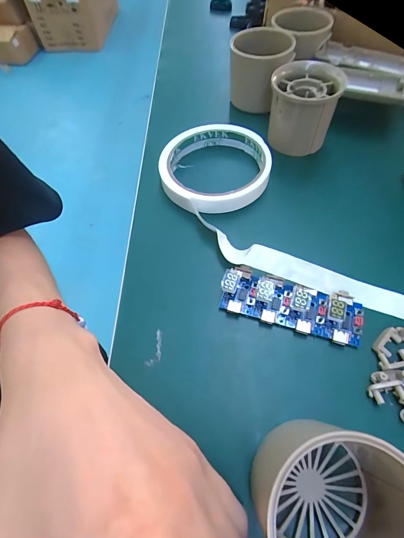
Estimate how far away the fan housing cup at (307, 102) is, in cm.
25.7
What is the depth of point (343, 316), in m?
0.17
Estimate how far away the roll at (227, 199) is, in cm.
25.6
